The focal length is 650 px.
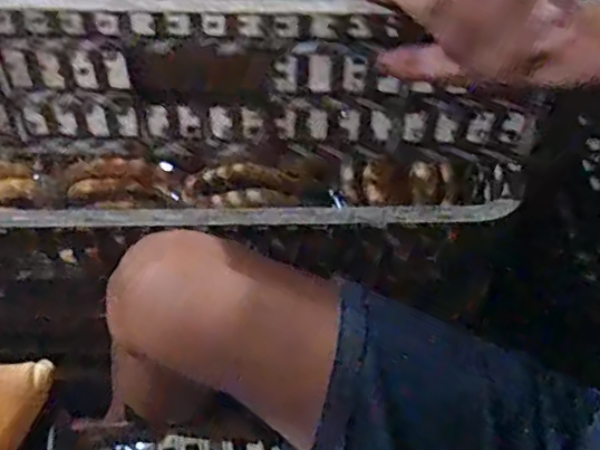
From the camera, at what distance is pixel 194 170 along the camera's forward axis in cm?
60.5

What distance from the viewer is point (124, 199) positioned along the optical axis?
618 millimetres

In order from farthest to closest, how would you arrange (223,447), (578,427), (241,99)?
(223,447) → (241,99) → (578,427)

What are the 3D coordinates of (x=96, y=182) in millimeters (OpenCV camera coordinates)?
(-199, -42, 622)

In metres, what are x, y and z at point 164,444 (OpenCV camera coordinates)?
(-0.121, 0.193, 0.579)

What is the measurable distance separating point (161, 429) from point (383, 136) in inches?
12.78

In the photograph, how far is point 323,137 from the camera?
1.663 ft

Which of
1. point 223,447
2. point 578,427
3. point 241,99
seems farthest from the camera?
point 223,447

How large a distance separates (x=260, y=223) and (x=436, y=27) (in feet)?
0.686

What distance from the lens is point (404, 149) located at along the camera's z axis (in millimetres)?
512

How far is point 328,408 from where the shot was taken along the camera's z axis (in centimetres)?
43.0

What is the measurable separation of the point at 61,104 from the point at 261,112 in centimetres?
15.1

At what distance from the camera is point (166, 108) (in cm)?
47.8

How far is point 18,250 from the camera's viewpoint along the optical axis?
1.831 feet

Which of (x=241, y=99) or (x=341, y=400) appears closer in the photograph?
(x=341, y=400)

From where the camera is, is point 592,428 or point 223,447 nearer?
point 592,428

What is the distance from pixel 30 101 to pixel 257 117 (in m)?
0.171

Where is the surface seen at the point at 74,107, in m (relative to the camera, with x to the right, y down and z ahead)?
(-0.173, -0.090, 0.483)

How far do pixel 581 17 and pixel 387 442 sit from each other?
27.6cm

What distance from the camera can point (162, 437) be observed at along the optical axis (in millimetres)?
584

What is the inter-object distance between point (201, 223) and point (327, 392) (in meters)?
0.165

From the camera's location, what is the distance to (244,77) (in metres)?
0.455
